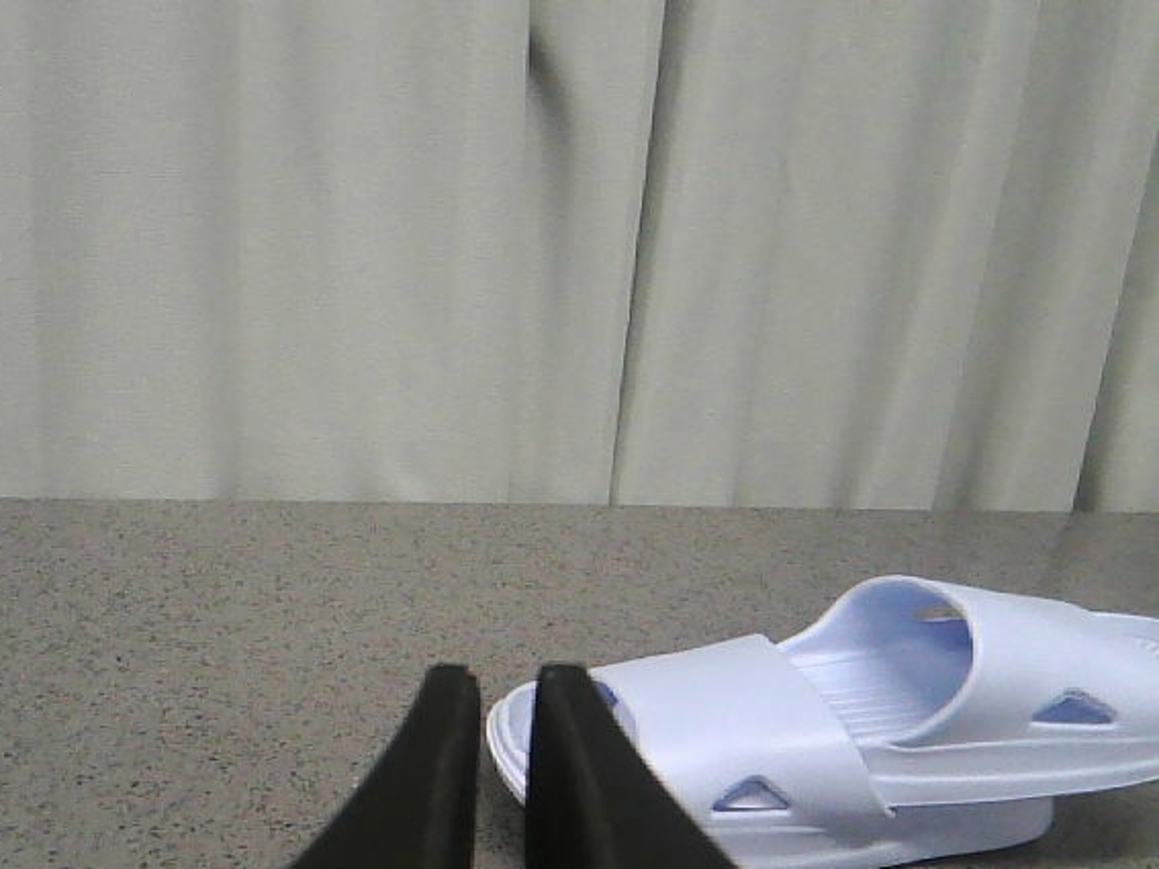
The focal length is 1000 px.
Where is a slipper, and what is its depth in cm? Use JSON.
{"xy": [914, 726], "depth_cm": 35.8}
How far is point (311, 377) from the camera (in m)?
0.623
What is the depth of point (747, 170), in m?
0.637
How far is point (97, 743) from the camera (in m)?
0.395
